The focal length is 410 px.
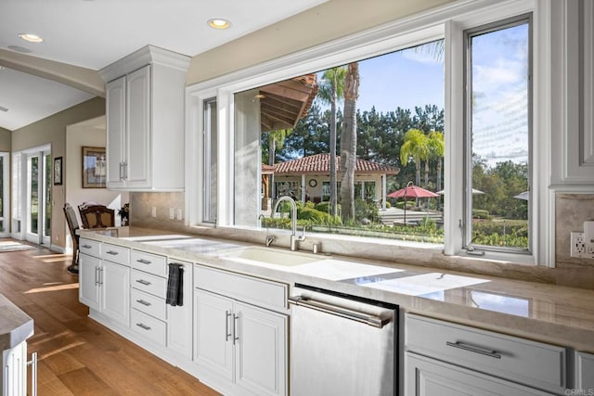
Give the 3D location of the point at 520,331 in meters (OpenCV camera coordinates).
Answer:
(0.75, 0.45, 1.38)

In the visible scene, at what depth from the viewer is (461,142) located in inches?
86.3

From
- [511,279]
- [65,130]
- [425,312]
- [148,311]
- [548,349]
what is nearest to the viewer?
[548,349]

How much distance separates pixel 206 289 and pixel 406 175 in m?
1.45

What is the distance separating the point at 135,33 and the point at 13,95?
514 centimetres

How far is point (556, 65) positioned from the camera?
1.67 m

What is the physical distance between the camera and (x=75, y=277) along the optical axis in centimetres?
586

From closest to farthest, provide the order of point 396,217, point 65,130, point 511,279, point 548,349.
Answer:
point 548,349 → point 511,279 → point 396,217 → point 65,130

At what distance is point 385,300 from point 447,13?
152 cm

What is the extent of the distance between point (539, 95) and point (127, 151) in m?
3.49

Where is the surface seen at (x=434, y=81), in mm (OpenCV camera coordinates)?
(806, -684, 2402)

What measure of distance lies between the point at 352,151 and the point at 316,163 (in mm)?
347

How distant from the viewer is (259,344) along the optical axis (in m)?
2.27

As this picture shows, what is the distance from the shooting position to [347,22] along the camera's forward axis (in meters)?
2.60

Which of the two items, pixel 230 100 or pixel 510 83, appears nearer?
pixel 510 83

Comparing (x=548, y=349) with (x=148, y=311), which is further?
(x=148, y=311)

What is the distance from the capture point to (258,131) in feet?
11.6

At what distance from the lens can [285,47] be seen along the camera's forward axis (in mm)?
3004

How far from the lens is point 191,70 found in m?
3.90

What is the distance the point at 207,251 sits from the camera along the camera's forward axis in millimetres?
2754

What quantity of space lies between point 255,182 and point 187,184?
800mm

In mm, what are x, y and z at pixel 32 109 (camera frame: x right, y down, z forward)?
(-5129, -1713, 7977)

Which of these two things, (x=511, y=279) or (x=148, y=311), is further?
(x=148, y=311)
